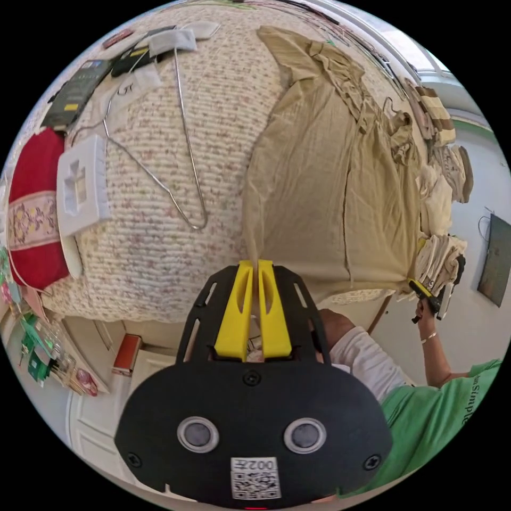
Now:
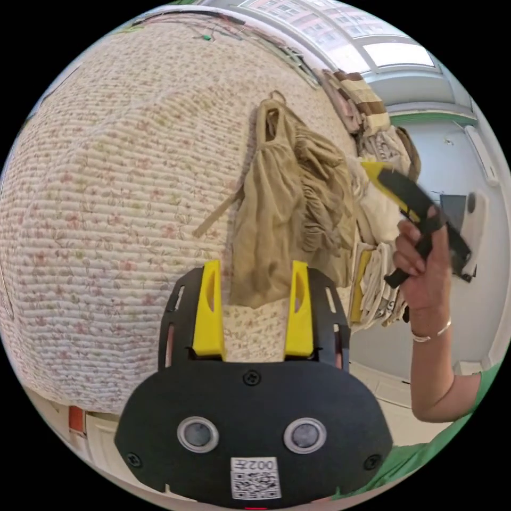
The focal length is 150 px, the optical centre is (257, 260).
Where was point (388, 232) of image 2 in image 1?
[439, 229]
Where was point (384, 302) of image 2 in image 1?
[427, 279]
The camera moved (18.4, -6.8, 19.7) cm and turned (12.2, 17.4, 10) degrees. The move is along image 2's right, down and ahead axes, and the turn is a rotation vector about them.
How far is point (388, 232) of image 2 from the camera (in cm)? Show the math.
Same point in image 1: (439, 229)
Lens distortion: too large to triangulate
Depth ≈ 40.8 cm
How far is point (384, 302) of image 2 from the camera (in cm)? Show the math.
Same point in image 1: (427, 279)
Lens distortion: too large to triangulate
Depth ≈ 39.1 cm
